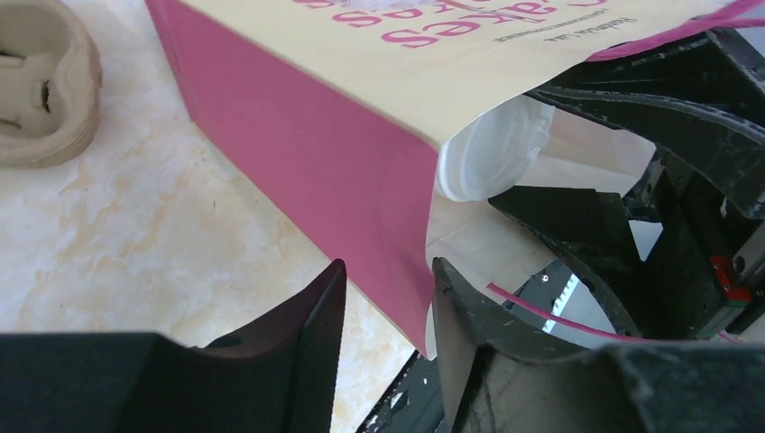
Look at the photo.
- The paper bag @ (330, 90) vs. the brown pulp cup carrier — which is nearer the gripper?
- The paper bag.
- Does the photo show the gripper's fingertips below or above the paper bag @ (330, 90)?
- Below.
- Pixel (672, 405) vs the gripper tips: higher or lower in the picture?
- Lower.
